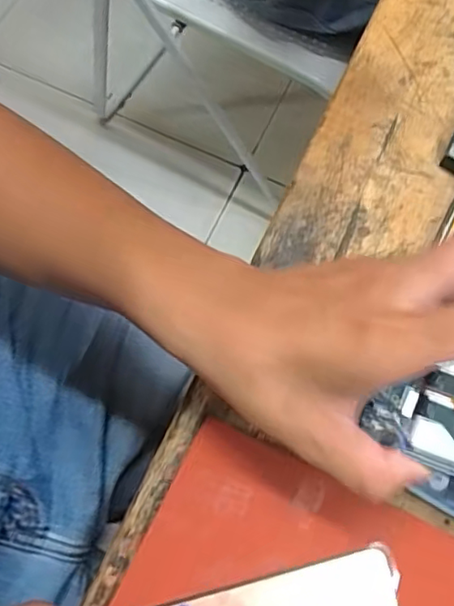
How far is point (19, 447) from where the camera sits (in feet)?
1.553

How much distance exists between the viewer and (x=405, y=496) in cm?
32.8

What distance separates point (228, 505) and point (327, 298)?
0.137 m

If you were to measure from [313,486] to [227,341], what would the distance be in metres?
0.116

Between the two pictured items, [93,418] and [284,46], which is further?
[284,46]

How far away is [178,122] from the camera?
1144 mm

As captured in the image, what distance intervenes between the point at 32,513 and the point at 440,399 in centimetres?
34.3

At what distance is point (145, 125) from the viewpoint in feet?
3.829

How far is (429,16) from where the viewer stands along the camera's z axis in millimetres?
413

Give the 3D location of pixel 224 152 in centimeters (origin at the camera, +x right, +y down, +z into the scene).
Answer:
(0.0, -29.1, 113.1)

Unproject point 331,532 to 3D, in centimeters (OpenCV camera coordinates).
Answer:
(5.8, 12.1, 31.8)

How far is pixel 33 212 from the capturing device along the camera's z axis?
1.080 ft

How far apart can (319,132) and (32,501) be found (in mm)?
345

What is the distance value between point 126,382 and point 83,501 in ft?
0.316

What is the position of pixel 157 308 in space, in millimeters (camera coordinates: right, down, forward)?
(-30, 2, 280)

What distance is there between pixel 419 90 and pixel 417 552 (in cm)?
29.7

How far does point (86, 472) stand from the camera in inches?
19.79

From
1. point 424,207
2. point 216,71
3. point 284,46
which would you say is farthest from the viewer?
point 216,71

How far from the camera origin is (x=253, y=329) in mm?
255

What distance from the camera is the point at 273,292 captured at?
0.863 feet

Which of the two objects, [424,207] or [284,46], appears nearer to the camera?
[424,207]

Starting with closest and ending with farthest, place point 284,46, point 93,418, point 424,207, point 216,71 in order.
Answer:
point 424,207, point 93,418, point 284,46, point 216,71
